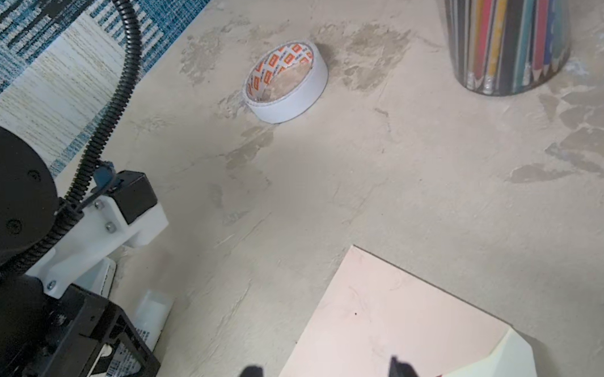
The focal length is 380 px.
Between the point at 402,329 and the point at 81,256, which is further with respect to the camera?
the point at 81,256

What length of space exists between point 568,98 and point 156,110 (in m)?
0.477

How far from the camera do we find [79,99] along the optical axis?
632mm

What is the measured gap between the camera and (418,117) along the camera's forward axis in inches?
12.03

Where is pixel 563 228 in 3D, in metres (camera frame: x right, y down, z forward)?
(0.152, 0.022, 0.214)

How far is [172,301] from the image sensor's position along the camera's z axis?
0.334 meters

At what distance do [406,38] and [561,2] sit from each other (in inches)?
5.83

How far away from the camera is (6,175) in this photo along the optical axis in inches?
6.90

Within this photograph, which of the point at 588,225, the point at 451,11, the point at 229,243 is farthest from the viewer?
the point at 229,243

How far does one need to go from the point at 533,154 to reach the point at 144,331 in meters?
0.309

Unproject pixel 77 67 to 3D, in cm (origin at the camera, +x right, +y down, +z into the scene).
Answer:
(-34.8, -17.9, 61.6)

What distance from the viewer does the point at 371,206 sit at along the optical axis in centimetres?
28.7

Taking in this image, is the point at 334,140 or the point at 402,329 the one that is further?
the point at 334,140

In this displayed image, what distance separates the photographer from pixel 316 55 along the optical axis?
0.378 meters

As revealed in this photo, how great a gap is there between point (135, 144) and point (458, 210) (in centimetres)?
41.9

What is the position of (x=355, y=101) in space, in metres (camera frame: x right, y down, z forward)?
(0.051, -0.077, 0.351)

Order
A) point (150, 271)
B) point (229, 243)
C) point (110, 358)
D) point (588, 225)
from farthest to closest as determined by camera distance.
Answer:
point (150, 271) → point (229, 243) → point (110, 358) → point (588, 225)

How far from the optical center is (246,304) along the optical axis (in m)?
0.301

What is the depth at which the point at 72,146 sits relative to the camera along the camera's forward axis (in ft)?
2.126

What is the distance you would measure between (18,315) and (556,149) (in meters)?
0.332

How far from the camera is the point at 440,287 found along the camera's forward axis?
23.4cm

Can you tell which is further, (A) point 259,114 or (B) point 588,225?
(A) point 259,114

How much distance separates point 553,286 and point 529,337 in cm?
3.0
